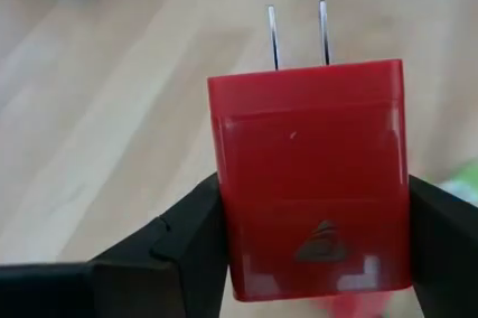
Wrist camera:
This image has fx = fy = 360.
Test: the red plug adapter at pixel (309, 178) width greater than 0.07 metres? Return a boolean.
False
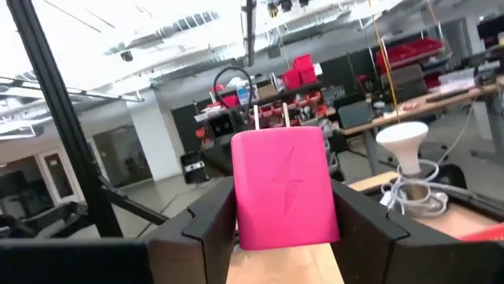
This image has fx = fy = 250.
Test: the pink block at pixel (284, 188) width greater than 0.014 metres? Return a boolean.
True
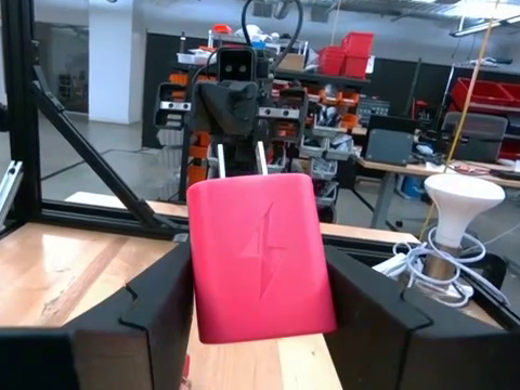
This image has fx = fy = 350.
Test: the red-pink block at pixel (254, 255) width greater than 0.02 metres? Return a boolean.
True
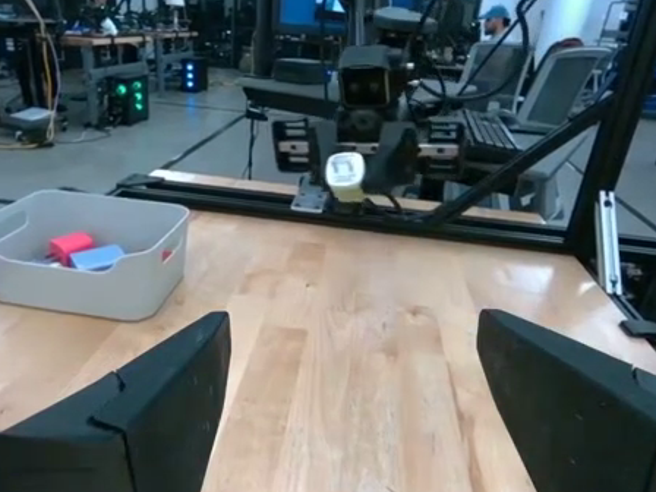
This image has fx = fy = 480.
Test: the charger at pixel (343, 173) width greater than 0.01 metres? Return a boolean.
True
